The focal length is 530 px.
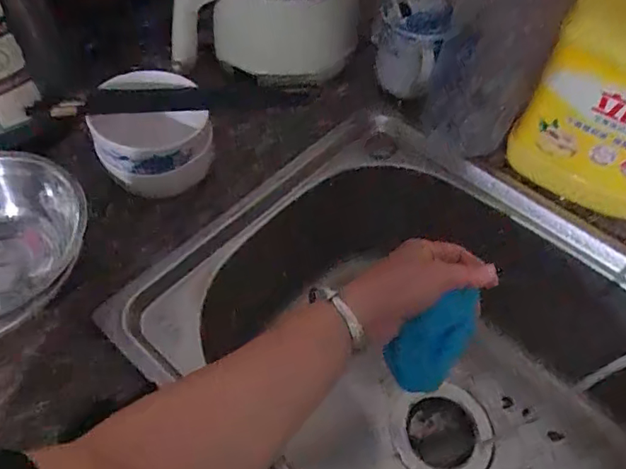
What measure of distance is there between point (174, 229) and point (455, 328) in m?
0.26

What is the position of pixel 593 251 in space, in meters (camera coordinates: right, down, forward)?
(0.265, 0.016, 0.499)

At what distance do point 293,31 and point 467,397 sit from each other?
45.7 cm

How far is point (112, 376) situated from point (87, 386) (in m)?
0.02

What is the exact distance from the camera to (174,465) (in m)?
0.32

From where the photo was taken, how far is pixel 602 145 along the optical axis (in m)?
0.46

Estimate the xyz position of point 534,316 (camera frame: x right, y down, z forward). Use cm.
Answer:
(22.4, 8.3, 53.6)

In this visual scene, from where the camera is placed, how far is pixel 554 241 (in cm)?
51.3

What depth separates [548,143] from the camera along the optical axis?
492 mm

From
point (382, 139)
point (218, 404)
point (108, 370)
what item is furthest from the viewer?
point (382, 139)

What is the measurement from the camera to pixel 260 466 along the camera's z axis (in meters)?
0.34

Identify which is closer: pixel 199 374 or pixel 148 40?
pixel 199 374

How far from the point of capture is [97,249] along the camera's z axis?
18.35 inches

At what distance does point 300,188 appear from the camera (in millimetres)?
535

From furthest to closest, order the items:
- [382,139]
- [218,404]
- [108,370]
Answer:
1. [382,139]
2. [108,370]
3. [218,404]

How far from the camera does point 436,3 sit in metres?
0.52

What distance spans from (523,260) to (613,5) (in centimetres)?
23.9

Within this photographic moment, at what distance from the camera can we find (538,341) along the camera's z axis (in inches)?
21.24

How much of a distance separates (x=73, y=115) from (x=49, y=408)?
9.55 inches

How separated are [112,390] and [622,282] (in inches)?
17.88

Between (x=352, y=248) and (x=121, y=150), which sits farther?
(x=352, y=248)

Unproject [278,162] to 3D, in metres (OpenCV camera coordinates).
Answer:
(-0.034, -0.070, 0.518)

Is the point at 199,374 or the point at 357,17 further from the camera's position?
the point at 357,17
